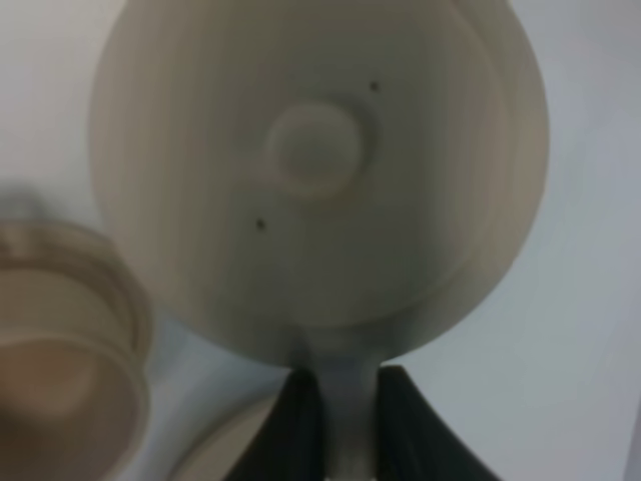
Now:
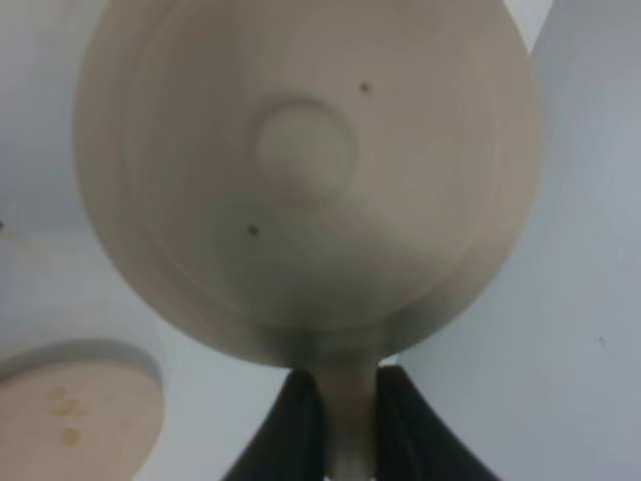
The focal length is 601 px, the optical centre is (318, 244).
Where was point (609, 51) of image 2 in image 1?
out of view
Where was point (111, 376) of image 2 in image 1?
hidden
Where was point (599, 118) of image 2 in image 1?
out of view
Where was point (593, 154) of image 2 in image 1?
out of view
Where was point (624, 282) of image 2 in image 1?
out of view
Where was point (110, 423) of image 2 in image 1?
hidden
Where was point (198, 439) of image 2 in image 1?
hidden
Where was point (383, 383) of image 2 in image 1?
on the gripper
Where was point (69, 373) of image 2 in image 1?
hidden
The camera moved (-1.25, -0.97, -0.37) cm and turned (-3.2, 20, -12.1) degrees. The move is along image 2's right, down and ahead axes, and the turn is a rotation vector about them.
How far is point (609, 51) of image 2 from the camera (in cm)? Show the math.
In image 1: out of view, so can't triangulate
Estimated depth: about 39.0 cm
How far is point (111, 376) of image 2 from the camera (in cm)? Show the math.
In image 1: hidden, so can't triangulate
Estimated depth: about 24.2 cm
